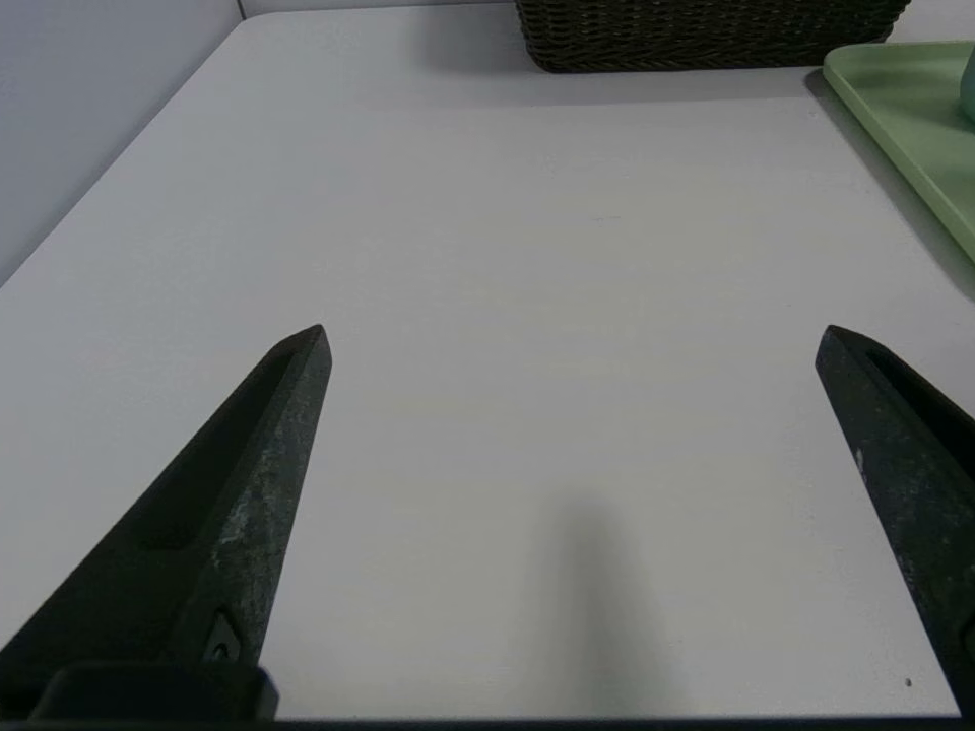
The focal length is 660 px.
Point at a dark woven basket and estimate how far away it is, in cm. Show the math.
Position in the image: (588, 34)
Edge pixels: (524, 36), (886, 36)
Size in the image = 886 - 524 = 362 px
Physical size ≈ 22.7 cm
Distance = focal length × physical size / size in the image = 660 × 22.7 / 362 = 41.4 cm
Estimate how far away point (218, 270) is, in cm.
29.9
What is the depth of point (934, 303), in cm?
26.4
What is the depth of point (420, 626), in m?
0.181
